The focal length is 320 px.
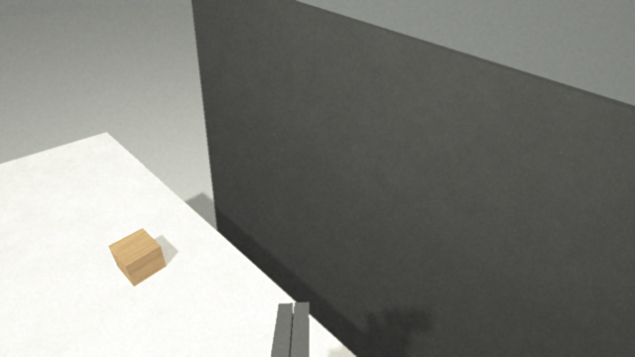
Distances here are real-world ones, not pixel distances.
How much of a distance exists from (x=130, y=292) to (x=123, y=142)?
1.654m

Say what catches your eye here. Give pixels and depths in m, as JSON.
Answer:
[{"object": "block", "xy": [138, 256], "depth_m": 0.465}]

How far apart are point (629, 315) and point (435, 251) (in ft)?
0.904

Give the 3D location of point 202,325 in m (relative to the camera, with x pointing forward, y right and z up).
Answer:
(0.450, -0.160, -0.205)

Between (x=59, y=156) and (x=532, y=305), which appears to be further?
(x=59, y=156)

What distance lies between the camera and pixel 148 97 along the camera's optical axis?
2.296 metres

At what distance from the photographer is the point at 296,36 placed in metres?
0.628

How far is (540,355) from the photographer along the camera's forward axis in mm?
568

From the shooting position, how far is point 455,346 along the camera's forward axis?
69.5 cm

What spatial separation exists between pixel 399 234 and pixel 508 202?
0.745 feet

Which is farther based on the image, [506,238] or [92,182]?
[92,182]

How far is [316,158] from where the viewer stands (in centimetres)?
73.7

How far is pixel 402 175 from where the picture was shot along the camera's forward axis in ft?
1.969

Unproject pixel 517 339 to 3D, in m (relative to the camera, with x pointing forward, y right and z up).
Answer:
(0.585, 0.362, -0.292)

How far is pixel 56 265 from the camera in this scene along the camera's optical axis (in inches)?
19.48

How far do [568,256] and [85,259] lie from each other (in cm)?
73.0

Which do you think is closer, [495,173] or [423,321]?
[495,173]

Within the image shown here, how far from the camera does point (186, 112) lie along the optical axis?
2.196m
